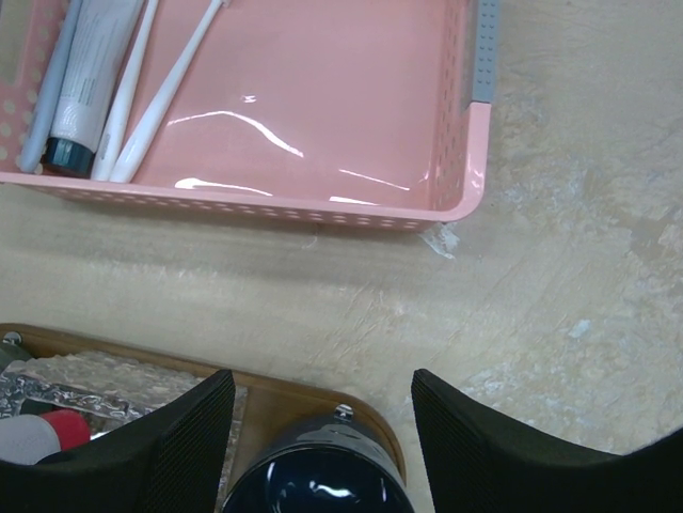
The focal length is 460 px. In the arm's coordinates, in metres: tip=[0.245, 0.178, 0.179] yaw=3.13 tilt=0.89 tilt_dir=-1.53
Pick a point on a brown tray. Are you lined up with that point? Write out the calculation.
Brown tray: pixel (283, 401)
Going straight down, the gripper lands at: (341, 353)
Offset right in the image ≈ -0.036 m
Offset up in the image ≈ -0.027 m
Image right, in the arm's axes = (cos(yaw), sin(yaw)) = (cos(3.13), sin(3.13)) = (-1.000, 0.012)
Image up, in the arm's axes = (-sin(yaw), cos(yaw)) = (-0.012, -1.000)
Move = offset right × image right + offset up × image up = -0.036 × (-1.000, 0.012) + (-0.027) × (-0.012, -1.000) = (0.036, 0.027) m
New position = tip + move = (0.245, 0.178) + (0.036, 0.027) = (0.281, 0.205) m
Length of the move = √(0.036² + 0.027²) = 0.045 m
Lined up (within 0.02 m)? 0.045 ≥ 0.02, so no
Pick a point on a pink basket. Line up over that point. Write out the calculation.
Pink basket: pixel (327, 125)
Going straight down, the gripper lands at: (341, 353)
Offset right in the image ≈ -0.008 m
Offset up in the image ≈ 0.159 m
Image right, in the arm's axes = (cos(yaw), sin(yaw)) = (cos(3.13), sin(3.13)) = (-1.000, 0.012)
Image up, in the arm's axes = (-sin(yaw), cos(yaw)) = (-0.012, -1.000)
Move = offset right × image right + offset up × image up = -0.008 × (-1.000, 0.012) + 0.159 × (-0.012, -1.000) = (0.006, -0.159) m
New position = tip + move = (0.245, 0.178) + (0.006, -0.159) = (0.251, 0.019) m
Length of the move = √(0.006² + (-0.159)²) = 0.159 m
Lined up already (within 0.02 m)? 0.159 ≥ 0.02, so no
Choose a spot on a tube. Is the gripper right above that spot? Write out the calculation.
Tube: pixel (107, 21)
Going straight down, the gripper lands at: (341, 353)
Offset right in the image ≈ -0.161 m
Offset up in the image ≈ 0.230 m
Image right, in the arm's axes = (cos(yaw), sin(yaw)) = (cos(3.13), sin(3.13)) = (-1.000, 0.012)
Image up, in the arm's axes = (-sin(yaw), cos(yaw)) = (-0.012, -1.000)
Move = offset right × image right + offset up × image up = -0.161 × (-1.000, 0.012) + 0.230 × (-0.012, -1.000) = (0.158, -0.232) m
New position = tip + move = (0.245, 0.178) + (0.158, -0.232) = (0.403, -0.054) m
Length of the move = √(0.158² + (-0.232)²) = 0.281 m
Lined up (within 0.02 m)? 0.281 ≥ 0.02, so no
